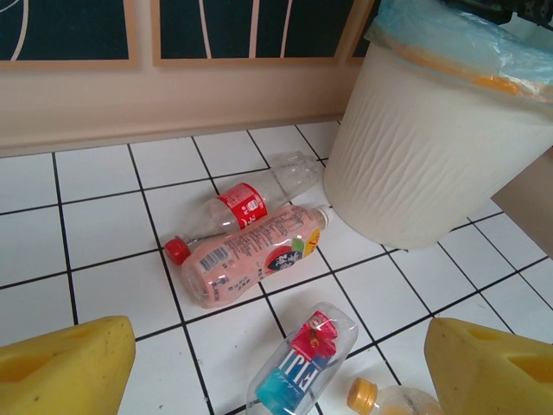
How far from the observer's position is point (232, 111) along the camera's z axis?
2.021 ft

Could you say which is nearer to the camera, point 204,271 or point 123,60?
point 204,271

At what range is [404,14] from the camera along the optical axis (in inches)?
12.78

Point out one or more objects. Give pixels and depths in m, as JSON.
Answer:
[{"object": "cream bin", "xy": [432, 147], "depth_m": 0.362}, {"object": "orange-capped bottle", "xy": [371, 400], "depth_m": 0.318}]

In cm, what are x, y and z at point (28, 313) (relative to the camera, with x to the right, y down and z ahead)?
(-24.8, 10.5, 34.0)

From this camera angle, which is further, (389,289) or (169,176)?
(169,176)

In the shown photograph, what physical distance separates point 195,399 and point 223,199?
0.713ft

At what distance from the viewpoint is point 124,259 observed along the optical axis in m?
0.400

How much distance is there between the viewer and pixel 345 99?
0.721m

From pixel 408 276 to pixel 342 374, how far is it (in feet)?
0.587

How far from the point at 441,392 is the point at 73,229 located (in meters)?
0.432

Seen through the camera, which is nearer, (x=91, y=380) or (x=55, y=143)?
(x=91, y=380)

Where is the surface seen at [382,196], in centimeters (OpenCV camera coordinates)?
(14.0, -1.7, 44.4)

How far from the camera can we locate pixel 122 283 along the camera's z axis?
382mm

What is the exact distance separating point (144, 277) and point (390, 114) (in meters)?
0.333

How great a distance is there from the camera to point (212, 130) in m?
0.604

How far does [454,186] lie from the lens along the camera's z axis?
39.0 centimetres

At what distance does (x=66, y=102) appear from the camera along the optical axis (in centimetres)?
47.4
